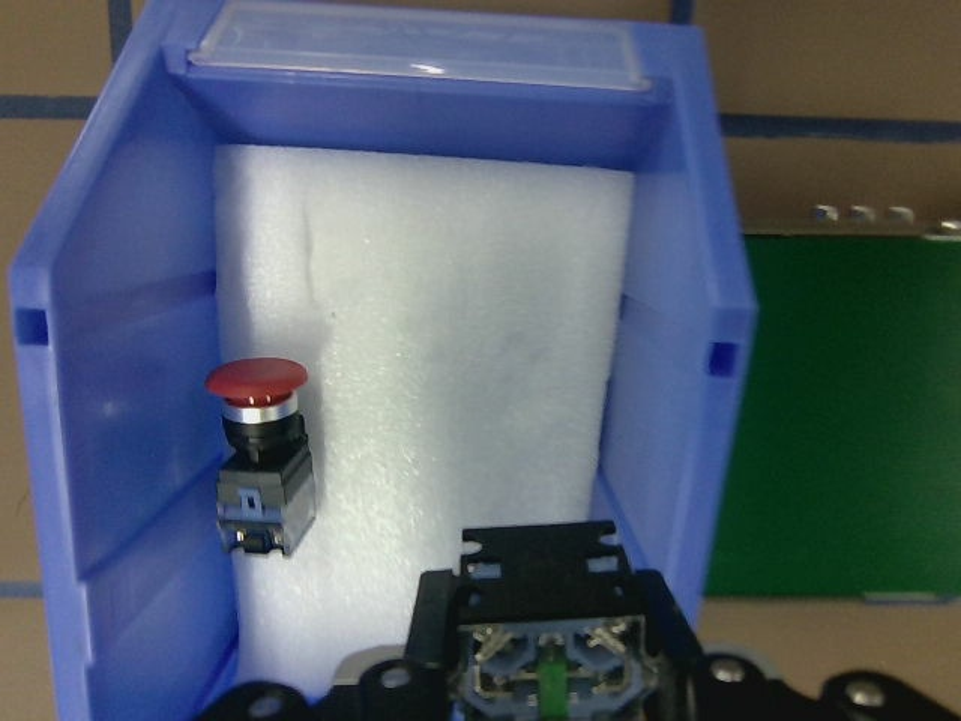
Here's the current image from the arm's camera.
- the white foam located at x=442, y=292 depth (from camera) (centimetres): 28
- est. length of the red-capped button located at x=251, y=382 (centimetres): 4
